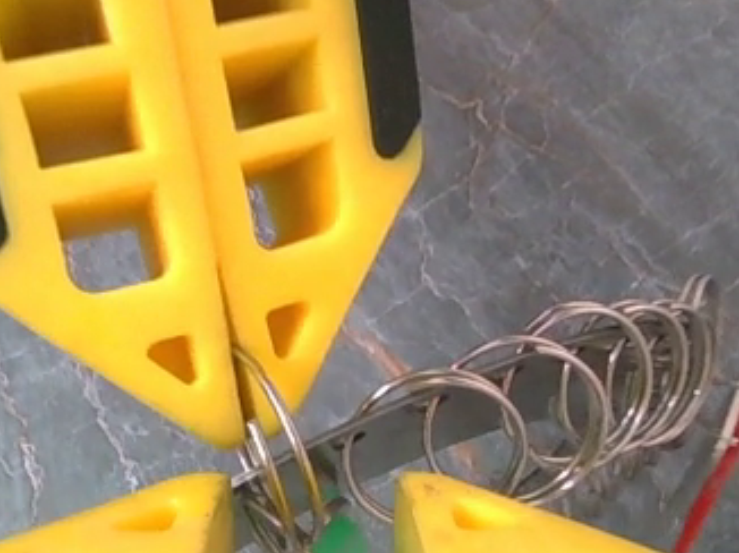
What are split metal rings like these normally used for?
Holding keys together
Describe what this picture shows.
Yellow gripper fingers are close to a row of silvery metal rings threaded through a flat grey strip, over a grey marbled surface.
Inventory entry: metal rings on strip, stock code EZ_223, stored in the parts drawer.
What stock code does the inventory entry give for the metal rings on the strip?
The stock code is EZ_223.
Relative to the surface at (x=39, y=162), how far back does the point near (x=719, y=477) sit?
About 17.0 centimetres
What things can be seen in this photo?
Yellow gripper fingers, metal rings, a grey metal strip, a bit of something green, something red, a grey marbled surface
